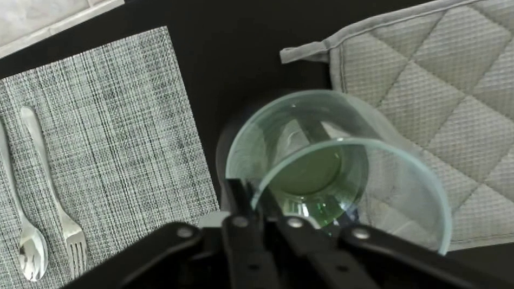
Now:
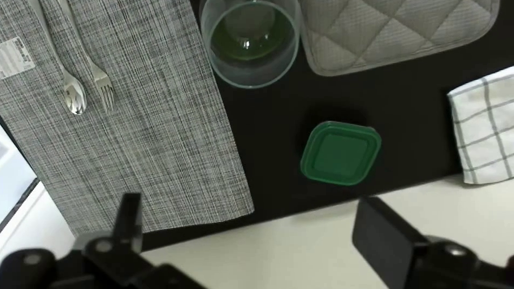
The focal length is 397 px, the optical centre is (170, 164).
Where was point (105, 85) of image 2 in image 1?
[77, 242]
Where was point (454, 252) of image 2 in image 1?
on the gripper
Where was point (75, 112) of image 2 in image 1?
[29, 277]
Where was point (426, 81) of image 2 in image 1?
out of view
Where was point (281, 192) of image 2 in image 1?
out of view
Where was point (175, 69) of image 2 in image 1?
hidden
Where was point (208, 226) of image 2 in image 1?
out of view
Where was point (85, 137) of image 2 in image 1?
out of view
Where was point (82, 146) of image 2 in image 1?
out of view
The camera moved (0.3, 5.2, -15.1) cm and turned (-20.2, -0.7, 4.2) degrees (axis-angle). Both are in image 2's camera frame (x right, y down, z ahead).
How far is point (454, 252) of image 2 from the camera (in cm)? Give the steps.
Same point in image 1: it moves with the camera, so can't triangulate
Depth by eye ≈ 11.3 cm
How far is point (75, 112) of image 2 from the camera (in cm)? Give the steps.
Same point in image 1: (29, 277)
Lens distortion: small
Without the rotation = (29, 277) rotated by (20.2, 0.7, -4.2) degrees = (43, 143)
Shift in x = 43 - 75 = -32 px
Pixels from centre = 43 - 170 = -127 px
Depth = (focal length × move right - pixels from centre × move ahead) / shift = (397 × 0.3 - (-127) × (-15.1)) / (-32) = (119.1 - 1917.7) / (-32) = -1798.6 / (-32) = 56.2 cm
